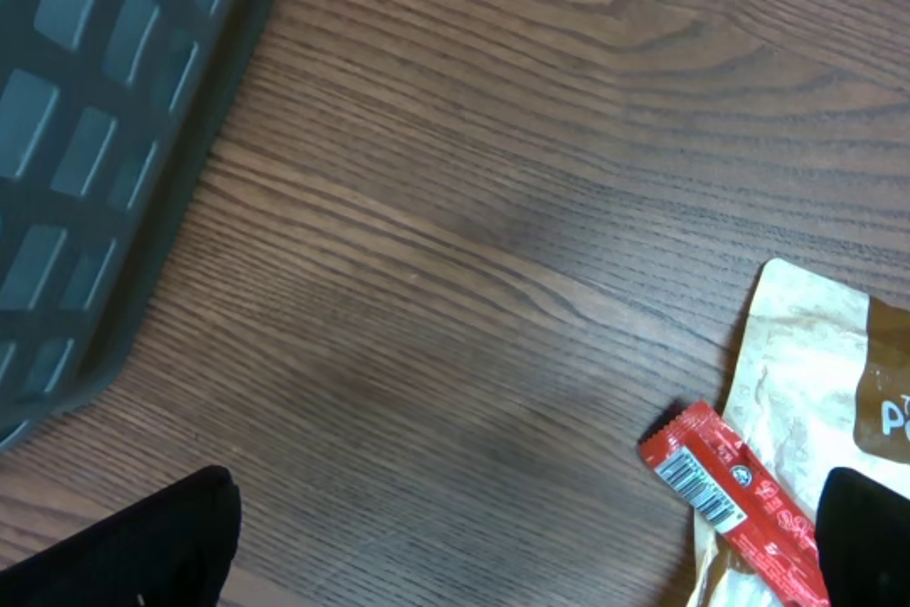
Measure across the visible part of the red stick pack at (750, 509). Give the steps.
Real size ≈ 2.7 cm
Opposite edges: (725, 535), (776, 484)
Apparent size = √((776 - 725)² + (535 - 484)²) = 72 px
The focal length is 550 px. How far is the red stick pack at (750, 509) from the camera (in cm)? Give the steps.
Depth = focal length × real size / apparent size = 550 × 2.7 / 72 = 20.6 cm
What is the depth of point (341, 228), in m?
0.228
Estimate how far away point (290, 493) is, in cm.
22.2
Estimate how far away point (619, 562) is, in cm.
21.7
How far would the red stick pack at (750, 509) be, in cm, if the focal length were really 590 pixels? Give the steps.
Depth = focal length × real size / apparent size = 590 × 2.7 / 72 = 22.1 cm
